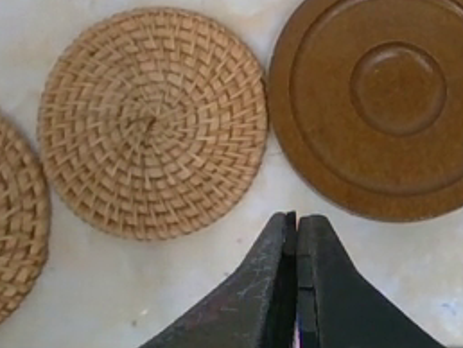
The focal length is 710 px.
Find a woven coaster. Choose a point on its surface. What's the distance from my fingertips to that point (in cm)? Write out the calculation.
Where the fingertips would meet: at (299, 232), depth ≈ 14.9 cm
Woven coaster: at (151, 112), depth ≈ 29.4 cm
Ahead = object depth - fingertip depth = 29.4 - 14.9 = 14.5 cm
Right of the fingertips ≈ -6.5 cm
Down from the fingertips ≈ -3.0 cm
Total distance = √(ahead² + right² + down²) = √(14.5² + (-6.5)² + (-3.0)²) = 16.2 cm
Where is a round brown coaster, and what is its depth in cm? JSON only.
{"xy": [399, 72], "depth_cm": 29.7}
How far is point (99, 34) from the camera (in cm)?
30.0
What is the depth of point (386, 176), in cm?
28.7
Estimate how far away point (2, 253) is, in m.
0.29
